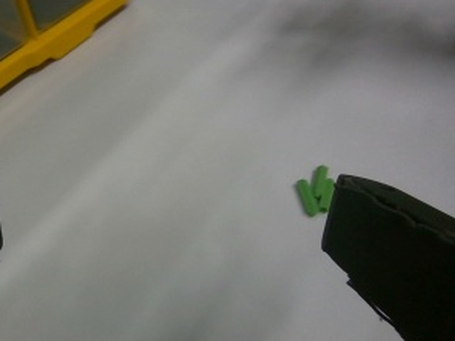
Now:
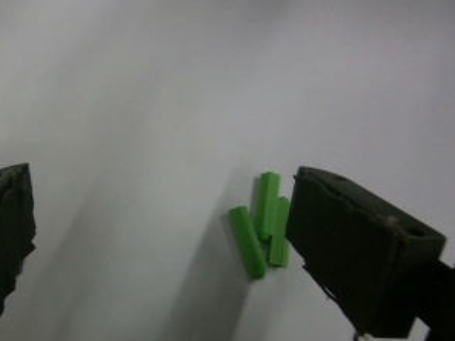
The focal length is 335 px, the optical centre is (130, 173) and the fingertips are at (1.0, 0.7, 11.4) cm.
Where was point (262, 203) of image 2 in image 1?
[316, 180]
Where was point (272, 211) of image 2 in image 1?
[322, 183]
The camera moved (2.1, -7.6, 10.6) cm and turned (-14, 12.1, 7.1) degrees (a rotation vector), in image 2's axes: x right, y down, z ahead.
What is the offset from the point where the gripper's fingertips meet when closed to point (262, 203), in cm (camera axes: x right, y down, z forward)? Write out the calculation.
In image 1: (316, 180)
Lens distortion: small
Without the rotation = (316, 180) rotated by (14, -12.1, -7.1) degrees = (231, 82)
Parallax in y = 82 - 203 = -121 px
Pixels from centre = 82 - 173 = -91 px
Depth = (focal length * move down - pixels from centre * move ahead) / parallax = (335 * (-7.6) - (-91) * 10.6) / (-121) = (-2546 - (-964.6)) / (-121) = -1581.4 / (-121) = 13.1 cm
Right of the camera = (x - centre x) * depth / focal length = (262 - 130) * 13.1 / 335 = 5.2 cm
Down from the camera = (y - centre y) * depth / focal length = (203 - 173) * 13.1 / 335 = 1.2 cm
Offset = (right, down, depth) - fingertips = (5.2, 1.2, 13.1) - (1.0, 0.7, 11.4) = (4.2, 0.5, 1.7) cm
Would closing now pinch that exact spot? no
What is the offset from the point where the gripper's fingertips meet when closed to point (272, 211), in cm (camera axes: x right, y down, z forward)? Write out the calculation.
In image 1: (322, 183)
Lens distortion: small
Without the rotation = (322, 183) rotated by (14, -12.1, -7.1) degrees = (236, 84)
Parallax in y = 84 - 211 = -127 px
Pixels from centre = 84 - 173 = -89 px
Depth = (focal length * move down - pixels from centre * move ahead) / parallax = (335 * (-7.6) - (-89) * 10.6) / (-127) = (-2546 - (-943.4)) / (-127) = -1602.6 / (-127) = 12.6 cm
Right of the camera = (x - centre x) * depth / focal length = (272 - 130) * 12.6 / 335 = 5.3 cm
Down from the camera = (y - centre y) * depth / focal length = (211 - 173) * 12.6 / 335 = 1.4 cm
Offset = (right, down, depth) - fingertips = (5.3, 1.4, 12.6) - (1.0, 0.7, 11.4) = (4.3, 0.7, 1.2) cm
Would closing now pinch that exact spot? maybe
